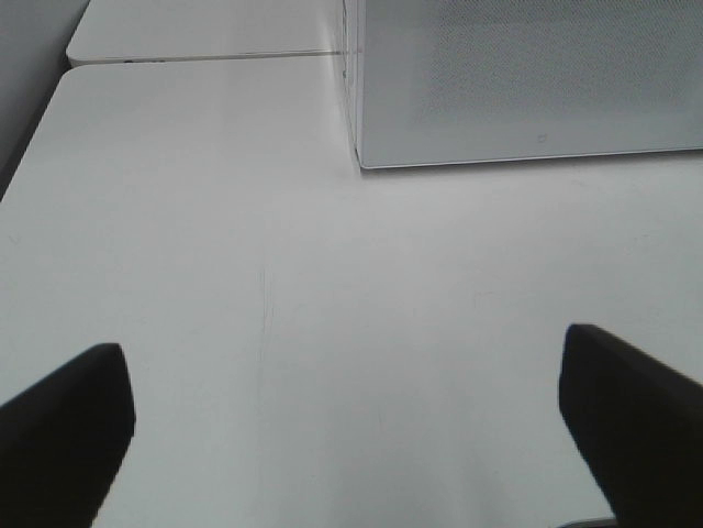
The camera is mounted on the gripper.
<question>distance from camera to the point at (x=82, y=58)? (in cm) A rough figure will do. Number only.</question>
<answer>70</answer>
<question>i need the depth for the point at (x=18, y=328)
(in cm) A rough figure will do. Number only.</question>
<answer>43</answer>
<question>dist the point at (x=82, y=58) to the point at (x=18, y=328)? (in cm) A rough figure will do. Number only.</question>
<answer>42</answer>
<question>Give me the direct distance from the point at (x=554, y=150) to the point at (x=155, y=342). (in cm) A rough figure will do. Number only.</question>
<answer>40</answer>
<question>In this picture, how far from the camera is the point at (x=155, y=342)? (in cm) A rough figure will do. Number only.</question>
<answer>42</answer>
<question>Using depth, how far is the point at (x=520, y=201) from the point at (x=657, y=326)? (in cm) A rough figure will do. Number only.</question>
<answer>16</answer>
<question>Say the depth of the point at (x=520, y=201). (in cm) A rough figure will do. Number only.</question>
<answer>51</answer>
